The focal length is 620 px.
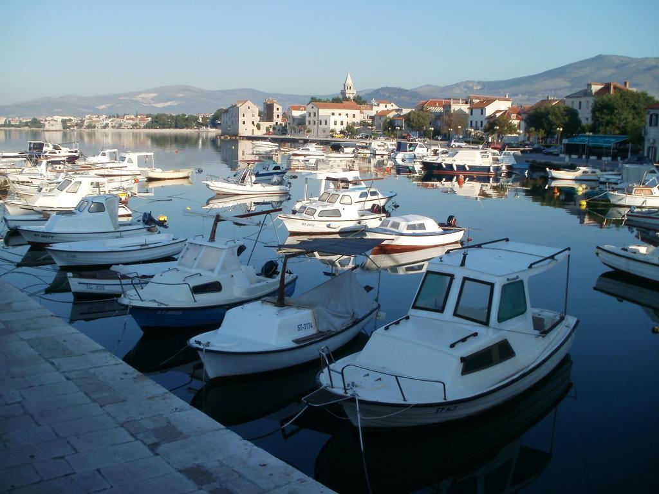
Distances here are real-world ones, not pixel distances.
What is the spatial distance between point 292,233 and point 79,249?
995 centimetres

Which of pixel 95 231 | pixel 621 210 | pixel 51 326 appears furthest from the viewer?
pixel 621 210

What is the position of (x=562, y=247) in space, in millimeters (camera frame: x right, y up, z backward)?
(9996, -14, -26672)

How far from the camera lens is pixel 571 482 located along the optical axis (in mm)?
9391

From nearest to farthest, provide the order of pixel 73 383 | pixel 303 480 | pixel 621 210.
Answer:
pixel 303 480 < pixel 73 383 < pixel 621 210

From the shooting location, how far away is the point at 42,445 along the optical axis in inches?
299

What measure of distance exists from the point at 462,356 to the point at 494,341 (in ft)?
2.94

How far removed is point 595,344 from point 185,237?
17.2m

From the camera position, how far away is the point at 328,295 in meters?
13.7

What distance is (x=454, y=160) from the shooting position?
62.1 metres

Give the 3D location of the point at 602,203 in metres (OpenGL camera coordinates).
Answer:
(18.06, 2.87, -41.16)

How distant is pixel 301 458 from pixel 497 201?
35.3 m

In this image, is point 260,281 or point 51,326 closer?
point 51,326

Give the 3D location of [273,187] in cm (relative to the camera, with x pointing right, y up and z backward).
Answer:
(-389, 416, -4353)

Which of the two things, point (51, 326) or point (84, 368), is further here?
point (51, 326)

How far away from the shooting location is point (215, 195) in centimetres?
4369

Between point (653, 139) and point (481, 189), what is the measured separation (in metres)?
21.2

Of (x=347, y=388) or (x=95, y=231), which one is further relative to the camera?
(x=95, y=231)

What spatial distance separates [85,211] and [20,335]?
13458 millimetres

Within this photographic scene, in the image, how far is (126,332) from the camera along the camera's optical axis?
15.5 m

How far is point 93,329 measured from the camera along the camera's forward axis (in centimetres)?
1562

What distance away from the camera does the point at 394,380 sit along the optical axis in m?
10.0

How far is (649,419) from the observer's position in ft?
36.6
